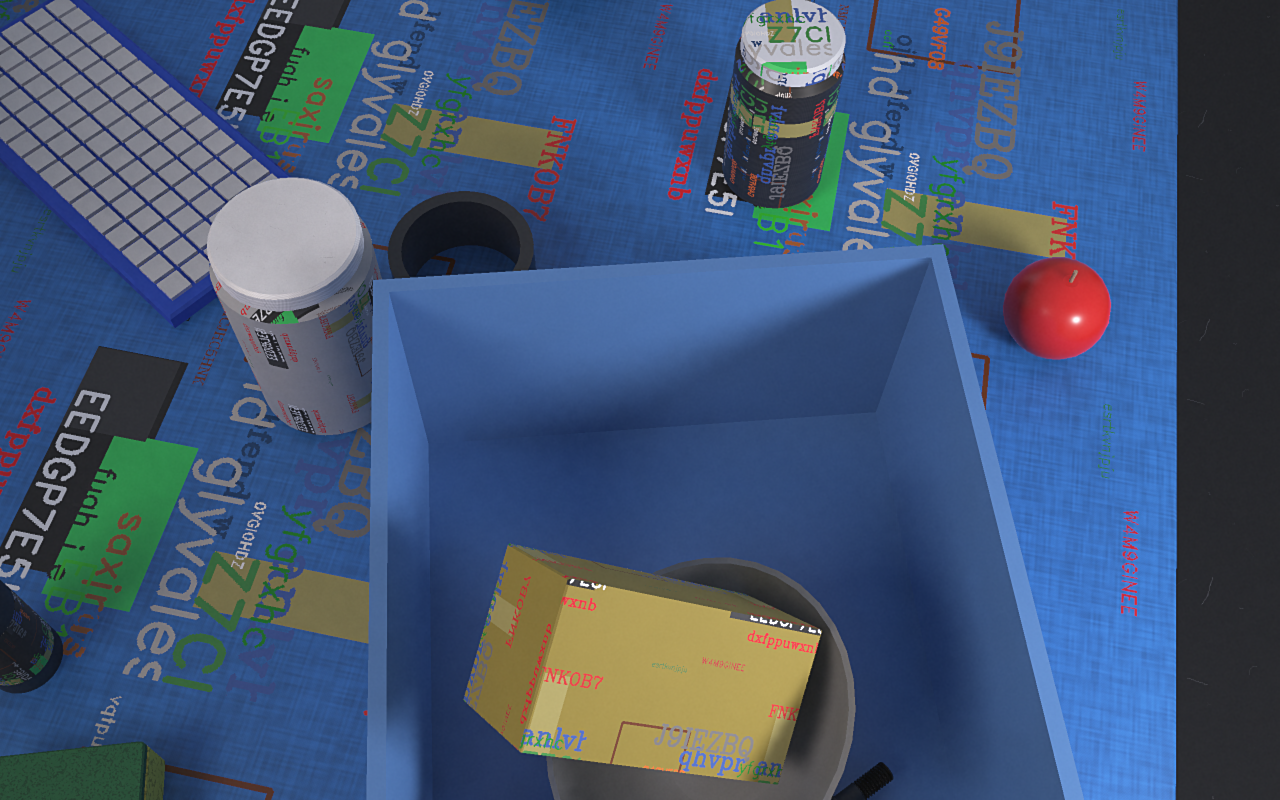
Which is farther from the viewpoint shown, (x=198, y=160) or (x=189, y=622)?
(x=198, y=160)

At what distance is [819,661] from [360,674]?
27.9 centimetres

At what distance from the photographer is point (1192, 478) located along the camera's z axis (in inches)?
60.46

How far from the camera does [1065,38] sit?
3.294 ft

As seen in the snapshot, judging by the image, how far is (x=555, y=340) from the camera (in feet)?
2.38

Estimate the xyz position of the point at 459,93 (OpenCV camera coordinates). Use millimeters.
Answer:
(-133, -226, 965)

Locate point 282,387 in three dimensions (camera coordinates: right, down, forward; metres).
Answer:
(-0.210, -0.007, 0.768)

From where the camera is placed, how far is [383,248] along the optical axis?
894 mm

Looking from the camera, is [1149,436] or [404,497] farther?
[1149,436]

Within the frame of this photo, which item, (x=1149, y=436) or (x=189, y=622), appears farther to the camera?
(x=1149, y=436)

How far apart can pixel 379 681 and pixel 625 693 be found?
111 mm

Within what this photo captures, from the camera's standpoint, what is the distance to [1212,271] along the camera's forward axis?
1685mm

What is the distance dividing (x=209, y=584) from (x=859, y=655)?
0.38m

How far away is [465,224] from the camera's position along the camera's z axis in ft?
2.87

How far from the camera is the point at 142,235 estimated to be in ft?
2.88

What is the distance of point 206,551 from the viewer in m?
0.78

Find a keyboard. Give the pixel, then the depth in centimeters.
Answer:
(120, 150), 91.0 centimeters

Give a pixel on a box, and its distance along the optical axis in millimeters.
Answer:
[639,669], 542 millimeters

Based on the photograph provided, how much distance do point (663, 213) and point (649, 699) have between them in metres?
0.45
